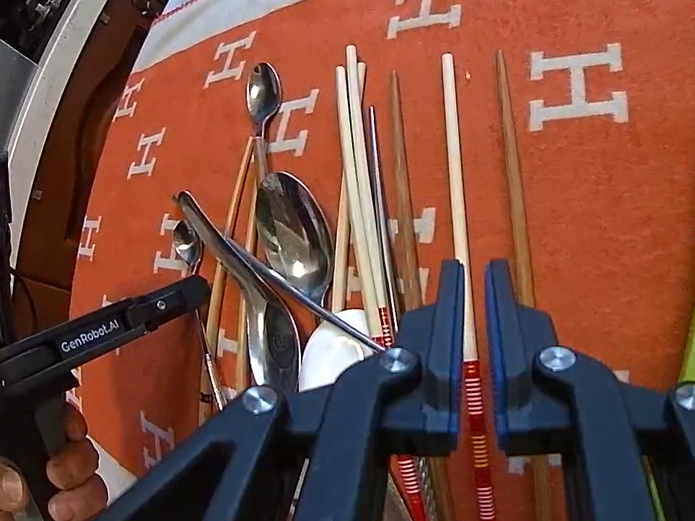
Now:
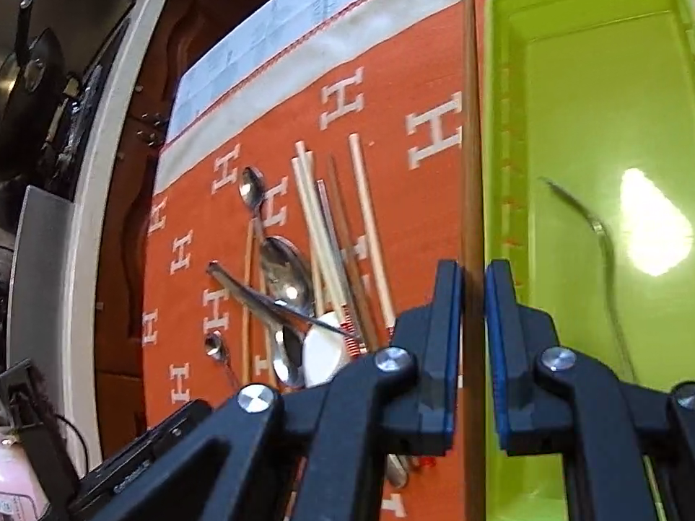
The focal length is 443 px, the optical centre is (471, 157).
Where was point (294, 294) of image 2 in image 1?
[300, 271]
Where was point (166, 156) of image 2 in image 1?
[157, 29]
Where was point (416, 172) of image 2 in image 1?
[537, 136]
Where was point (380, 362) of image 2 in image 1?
on the gripper
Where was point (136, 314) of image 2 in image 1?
[78, 214]
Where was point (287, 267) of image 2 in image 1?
[299, 228]
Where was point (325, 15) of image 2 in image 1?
out of view
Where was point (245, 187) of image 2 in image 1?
[252, 90]
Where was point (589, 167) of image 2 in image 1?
out of view
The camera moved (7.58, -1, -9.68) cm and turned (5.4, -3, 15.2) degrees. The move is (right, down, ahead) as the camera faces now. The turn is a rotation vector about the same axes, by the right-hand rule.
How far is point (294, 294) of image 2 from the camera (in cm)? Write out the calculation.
Same point in image 1: (300, 271)
Lens distortion: too large to triangulate
Estimated depth ≈ 29.0 cm
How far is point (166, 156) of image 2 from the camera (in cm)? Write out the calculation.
Same point in image 1: (157, 29)
Lens distortion: too large to triangulate
Estimated depth ≈ 51.7 cm
